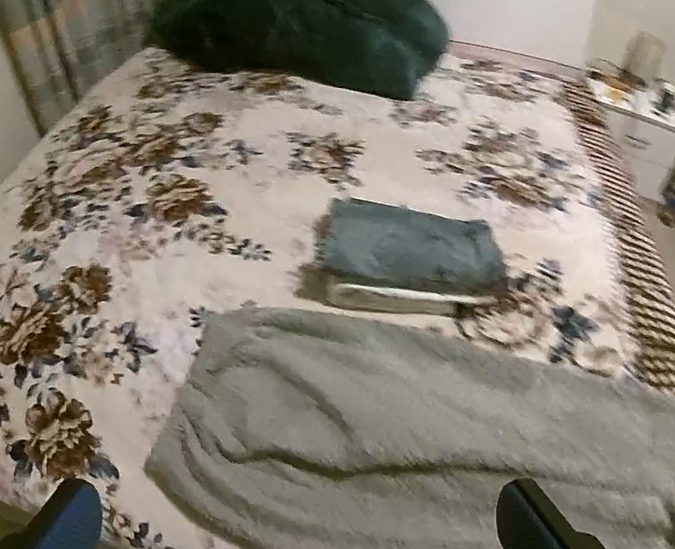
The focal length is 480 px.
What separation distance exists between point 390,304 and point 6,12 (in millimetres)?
1394

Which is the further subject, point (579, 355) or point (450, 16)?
point (450, 16)

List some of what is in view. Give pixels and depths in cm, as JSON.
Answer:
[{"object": "fluffy grey towel", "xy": [417, 428], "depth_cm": 67.3}, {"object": "white cloth", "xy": [390, 297], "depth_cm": 81.7}, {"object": "floral bed", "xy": [166, 182], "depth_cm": 103.6}, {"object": "dark green duvet", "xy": [299, 18], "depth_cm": 130.3}]

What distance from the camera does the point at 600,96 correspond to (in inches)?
62.46

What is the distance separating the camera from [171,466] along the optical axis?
0.65 meters

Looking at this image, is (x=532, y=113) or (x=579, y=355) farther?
(x=532, y=113)

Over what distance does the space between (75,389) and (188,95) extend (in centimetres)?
91.5

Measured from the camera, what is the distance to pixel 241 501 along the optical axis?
608 millimetres

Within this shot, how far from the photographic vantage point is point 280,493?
62.0 centimetres

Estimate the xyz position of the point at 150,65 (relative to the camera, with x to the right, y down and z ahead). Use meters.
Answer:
(-0.603, -0.719, 1.427)

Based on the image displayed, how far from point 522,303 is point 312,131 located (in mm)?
665

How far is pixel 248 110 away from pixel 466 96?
66.1 centimetres

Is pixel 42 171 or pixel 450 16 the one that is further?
pixel 450 16

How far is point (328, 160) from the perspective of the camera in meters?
1.11

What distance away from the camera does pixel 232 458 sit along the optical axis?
0.65 meters

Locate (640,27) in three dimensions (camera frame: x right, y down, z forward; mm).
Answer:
(1290, -1090, 1548)

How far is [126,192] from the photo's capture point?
1.01 m

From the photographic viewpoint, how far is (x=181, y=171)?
106.3cm
